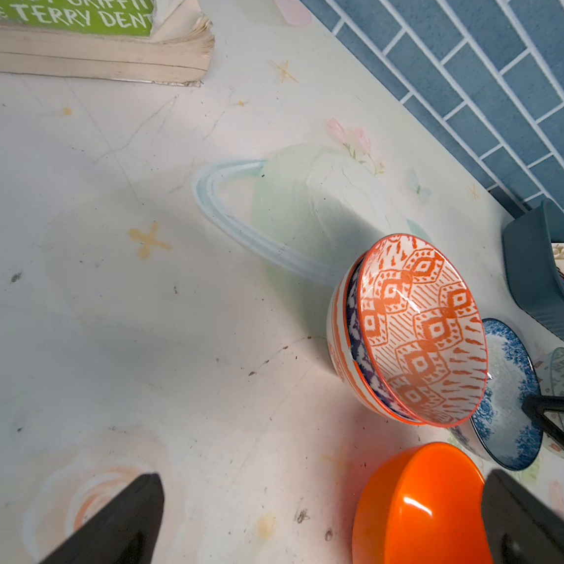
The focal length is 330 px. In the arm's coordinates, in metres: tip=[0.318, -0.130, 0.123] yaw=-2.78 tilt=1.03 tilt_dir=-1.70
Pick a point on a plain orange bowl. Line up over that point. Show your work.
Plain orange bowl: at (417, 519)
Where the gripper would land: (192, 457)
Offset right in the image: about 0.165 m
Offset up in the image: about -0.044 m
Image right, in the arm's axes = (cos(yaw), sin(yaw)) = (cos(-2.78), sin(-2.78)) = (-0.935, -0.354)
Image up, in the arm's axes = (-sin(yaw), cos(yaw)) = (0.354, -0.935)
Move = offset right * image right + offset up * image up = 0.165 * (-0.935, -0.354) + (-0.044) * (0.354, -0.935) = (-0.170, -0.017) m
Target = tip + move = (0.318, -0.130) + (-0.170, -0.017) = (0.148, -0.147) m
Distance to move = sqrt((-0.170)^2 + (-0.017)^2) = 0.171 m
Already lined up (within 0.02 m)? 0.171 >= 0.02, so no
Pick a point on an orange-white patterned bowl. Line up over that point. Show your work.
Orange-white patterned bowl: at (417, 312)
Where the gripper would land: (192, 457)
Offset right in the image: about 0.150 m
Offset up in the image: about 0.094 m
Image right, in the arm's axes = (cos(yaw), sin(yaw)) = (cos(-2.78), sin(-2.78)) = (-0.935, -0.354)
Image up, in the arm's axes = (-sin(yaw), cos(yaw)) = (0.354, -0.935)
Move = offset right * image right + offset up * image up = 0.150 * (-0.935, -0.354) + 0.094 * (0.354, -0.935) = (-0.107, -0.141) m
Target = tip + move = (0.318, -0.130) + (-0.107, -0.141) = (0.211, -0.271) m
Distance to move = sqrt((-0.107)^2 + (-0.141)^2) = 0.177 m
Already lined up (within 0.02 m)? 0.177 >= 0.02, so no
